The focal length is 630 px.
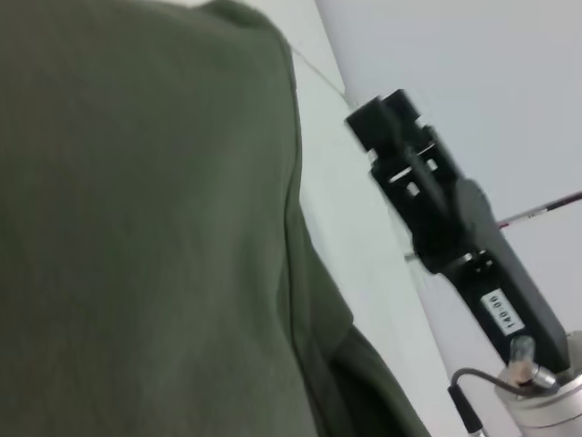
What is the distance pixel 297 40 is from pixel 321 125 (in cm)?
9.4

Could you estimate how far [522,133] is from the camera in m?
0.63

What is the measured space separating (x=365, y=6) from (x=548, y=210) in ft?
0.98

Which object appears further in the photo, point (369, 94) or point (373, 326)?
point (369, 94)

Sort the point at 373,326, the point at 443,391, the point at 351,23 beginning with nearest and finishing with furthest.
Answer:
the point at 373,326
the point at 443,391
the point at 351,23

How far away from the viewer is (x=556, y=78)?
620 millimetres

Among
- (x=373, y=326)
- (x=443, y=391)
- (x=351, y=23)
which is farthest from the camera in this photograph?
(x=351, y=23)

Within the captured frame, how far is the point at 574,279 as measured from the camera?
1.967 feet

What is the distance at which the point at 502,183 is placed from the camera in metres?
0.63

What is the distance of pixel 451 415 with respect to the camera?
579 mm

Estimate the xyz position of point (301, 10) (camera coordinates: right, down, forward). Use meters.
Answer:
(0.011, -0.212, 0.650)

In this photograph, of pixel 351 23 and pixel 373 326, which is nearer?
pixel 373 326

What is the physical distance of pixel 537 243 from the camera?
24.21 inches

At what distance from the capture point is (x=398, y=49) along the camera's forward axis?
0.69m

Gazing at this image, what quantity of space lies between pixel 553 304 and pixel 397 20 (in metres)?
0.34

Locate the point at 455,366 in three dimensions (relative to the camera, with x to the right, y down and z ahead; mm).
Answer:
(163, 147, 637)

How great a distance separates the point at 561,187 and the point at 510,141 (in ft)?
0.22

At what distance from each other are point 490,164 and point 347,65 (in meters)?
0.20

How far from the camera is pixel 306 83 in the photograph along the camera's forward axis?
56.4cm

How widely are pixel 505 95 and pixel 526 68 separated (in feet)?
0.11

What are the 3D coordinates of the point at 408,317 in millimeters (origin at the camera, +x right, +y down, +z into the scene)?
(105, 89, 574)

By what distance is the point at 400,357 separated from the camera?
504mm

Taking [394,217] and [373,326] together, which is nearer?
[373,326]
